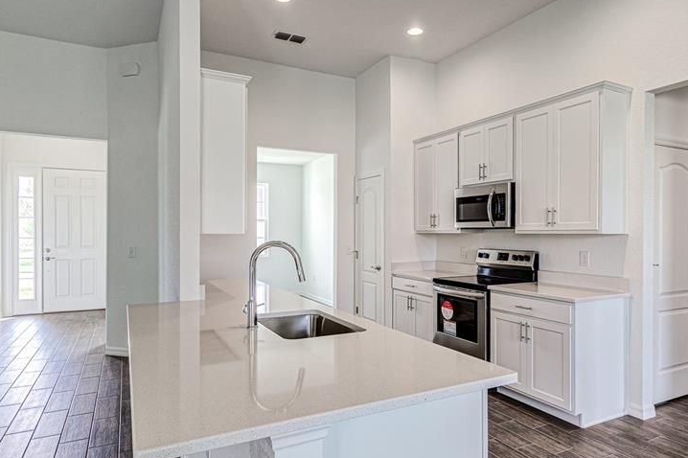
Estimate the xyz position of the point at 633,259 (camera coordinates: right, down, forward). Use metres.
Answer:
(2.07, 0.21, 3.14)

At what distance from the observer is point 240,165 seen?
3.66 meters

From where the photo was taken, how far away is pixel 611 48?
3.32 meters

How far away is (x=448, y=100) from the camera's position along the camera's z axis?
16.6 ft

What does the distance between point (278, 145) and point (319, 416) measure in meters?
4.64

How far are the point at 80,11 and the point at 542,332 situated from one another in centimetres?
470

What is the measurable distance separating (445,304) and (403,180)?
163cm

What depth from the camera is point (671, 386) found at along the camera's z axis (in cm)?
336

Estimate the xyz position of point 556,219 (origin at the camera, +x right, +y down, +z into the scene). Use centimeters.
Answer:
(164, -7, 344)

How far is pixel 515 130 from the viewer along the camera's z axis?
151 inches

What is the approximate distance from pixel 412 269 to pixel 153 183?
298cm

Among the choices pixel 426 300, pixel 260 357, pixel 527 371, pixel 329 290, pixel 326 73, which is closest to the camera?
pixel 260 357

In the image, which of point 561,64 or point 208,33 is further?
point 208,33

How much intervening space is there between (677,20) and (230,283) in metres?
3.91

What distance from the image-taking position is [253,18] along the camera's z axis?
14.2ft

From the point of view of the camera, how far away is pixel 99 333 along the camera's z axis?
6.15m

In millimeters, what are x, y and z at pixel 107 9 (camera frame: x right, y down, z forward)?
(-2037, -1912, 4239)

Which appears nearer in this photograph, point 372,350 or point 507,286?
point 372,350

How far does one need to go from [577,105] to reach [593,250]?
110 cm

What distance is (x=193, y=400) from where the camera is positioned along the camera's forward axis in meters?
1.16

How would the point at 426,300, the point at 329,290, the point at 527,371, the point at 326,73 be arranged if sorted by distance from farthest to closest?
the point at 329,290
the point at 326,73
the point at 426,300
the point at 527,371

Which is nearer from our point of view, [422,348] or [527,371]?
[422,348]

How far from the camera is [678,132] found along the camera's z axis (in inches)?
134
